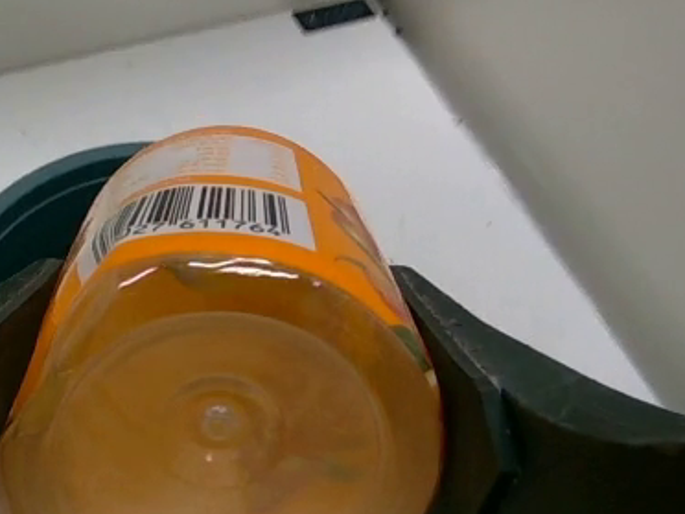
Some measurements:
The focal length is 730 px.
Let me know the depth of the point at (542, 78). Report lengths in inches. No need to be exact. roughly 29 in
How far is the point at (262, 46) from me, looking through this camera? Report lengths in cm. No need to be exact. roughly 74 cm
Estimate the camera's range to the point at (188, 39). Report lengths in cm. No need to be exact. roughly 71 cm
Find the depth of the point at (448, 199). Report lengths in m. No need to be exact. roughly 0.75 m
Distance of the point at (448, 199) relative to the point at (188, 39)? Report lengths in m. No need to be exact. roughly 0.31 m
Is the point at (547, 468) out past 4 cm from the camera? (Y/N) Y
